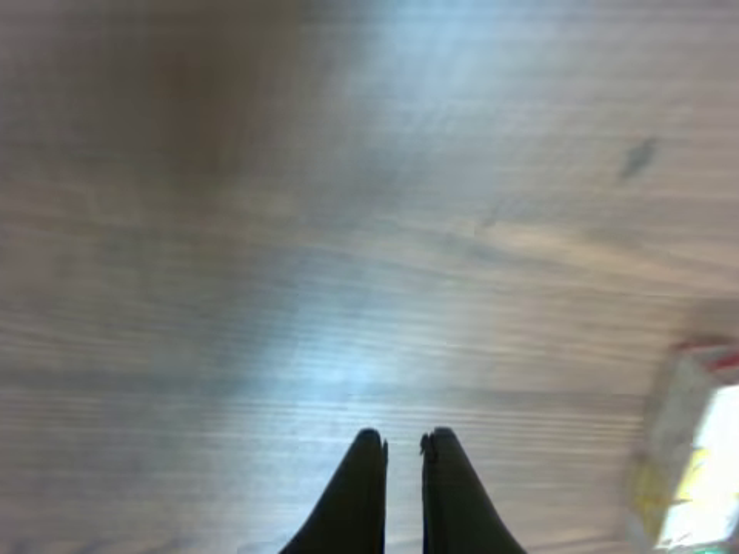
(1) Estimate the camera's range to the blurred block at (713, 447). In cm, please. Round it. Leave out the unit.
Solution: 20
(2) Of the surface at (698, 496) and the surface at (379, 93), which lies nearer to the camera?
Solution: surface at (379, 93)
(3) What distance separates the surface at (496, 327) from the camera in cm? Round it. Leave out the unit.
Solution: 20
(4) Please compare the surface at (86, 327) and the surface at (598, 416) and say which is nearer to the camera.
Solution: surface at (86, 327)
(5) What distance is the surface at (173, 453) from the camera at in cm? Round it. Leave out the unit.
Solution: 21
